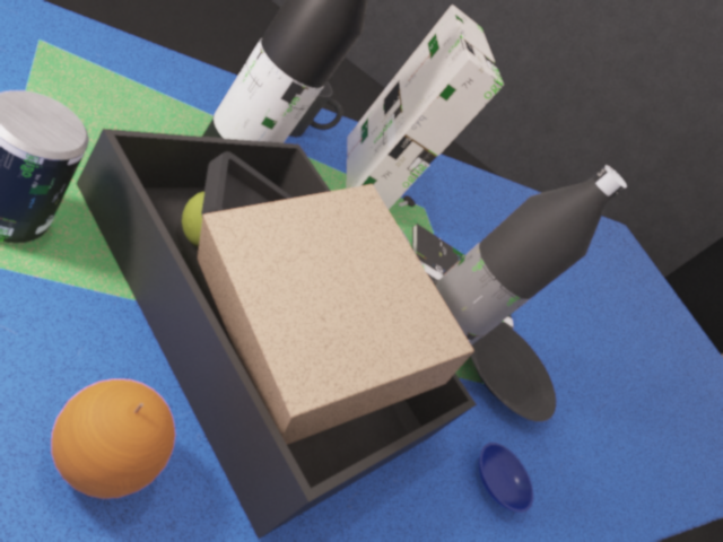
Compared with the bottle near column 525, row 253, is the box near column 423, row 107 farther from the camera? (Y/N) Y
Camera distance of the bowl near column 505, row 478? 72.2 cm
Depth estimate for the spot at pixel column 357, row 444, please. 61.5 cm
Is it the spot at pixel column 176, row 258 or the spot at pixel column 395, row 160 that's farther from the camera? the spot at pixel column 395, row 160
